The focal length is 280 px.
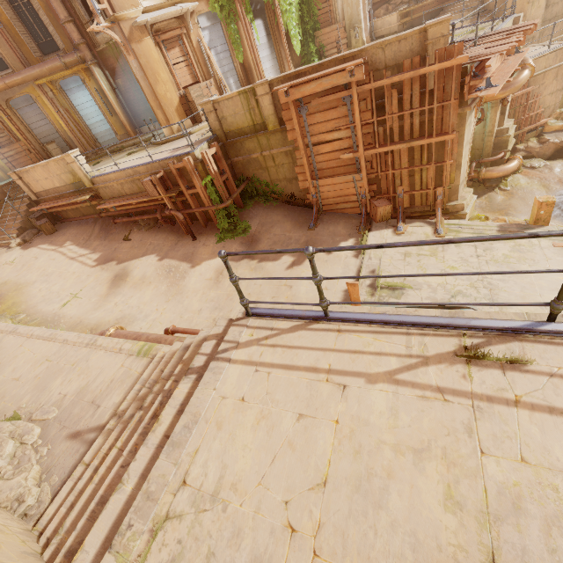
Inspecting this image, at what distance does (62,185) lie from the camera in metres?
13.5

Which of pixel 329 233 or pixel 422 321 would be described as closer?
pixel 422 321

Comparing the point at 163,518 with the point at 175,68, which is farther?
the point at 175,68

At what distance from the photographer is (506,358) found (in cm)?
235

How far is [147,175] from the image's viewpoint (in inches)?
443

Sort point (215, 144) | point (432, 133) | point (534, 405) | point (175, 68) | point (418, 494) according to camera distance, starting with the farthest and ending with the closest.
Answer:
point (175, 68) → point (215, 144) → point (432, 133) → point (534, 405) → point (418, 494)

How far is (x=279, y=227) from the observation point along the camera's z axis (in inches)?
442

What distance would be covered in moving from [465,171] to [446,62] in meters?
3.79

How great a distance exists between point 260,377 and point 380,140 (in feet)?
30.4

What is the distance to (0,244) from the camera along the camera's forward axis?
14797mm

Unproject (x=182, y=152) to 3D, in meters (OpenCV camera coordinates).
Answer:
(-3.72, -4.85, 10.59)

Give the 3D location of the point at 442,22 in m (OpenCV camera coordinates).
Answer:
(4.10, -6.58, 7.15)

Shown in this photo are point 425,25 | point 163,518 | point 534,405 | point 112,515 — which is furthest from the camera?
point 425,25

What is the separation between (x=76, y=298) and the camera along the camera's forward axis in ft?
35.4

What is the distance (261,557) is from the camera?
1.92 m

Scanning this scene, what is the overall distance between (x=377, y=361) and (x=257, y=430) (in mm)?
1297

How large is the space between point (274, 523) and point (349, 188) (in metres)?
10.3

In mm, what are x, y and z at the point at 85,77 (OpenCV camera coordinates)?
(-11679, -12151, 16797)

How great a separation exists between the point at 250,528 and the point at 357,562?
762mm

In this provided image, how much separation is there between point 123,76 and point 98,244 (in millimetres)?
10741

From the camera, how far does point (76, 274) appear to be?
1200 cm

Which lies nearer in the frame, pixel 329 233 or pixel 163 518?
pixel 163 518

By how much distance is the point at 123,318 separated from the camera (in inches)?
376
